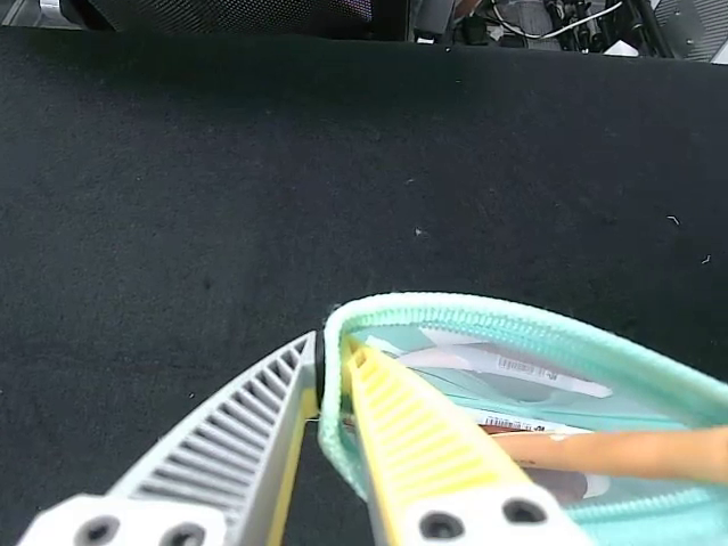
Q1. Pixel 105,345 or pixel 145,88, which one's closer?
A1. Pixel 105,345.

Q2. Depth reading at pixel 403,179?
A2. 31 centimeters.

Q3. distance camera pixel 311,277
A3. 29 centimeters.

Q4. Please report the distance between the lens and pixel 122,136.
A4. 31 centimeters.

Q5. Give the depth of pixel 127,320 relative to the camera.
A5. 28 centimeters.

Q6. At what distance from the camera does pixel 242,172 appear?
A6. 31 centimeters.

